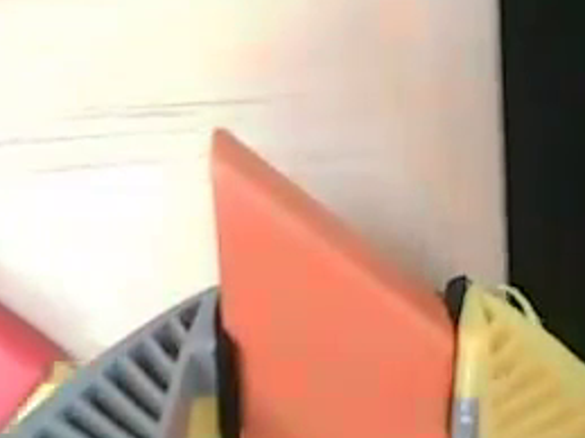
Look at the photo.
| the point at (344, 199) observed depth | 5 inches. |
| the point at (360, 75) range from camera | 5 inches. |
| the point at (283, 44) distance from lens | 5 inches. |
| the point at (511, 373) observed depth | 4 inches. |
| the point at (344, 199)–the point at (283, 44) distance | 1 inch. |
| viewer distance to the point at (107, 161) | 5 inches. |
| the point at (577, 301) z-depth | 6 inches. |
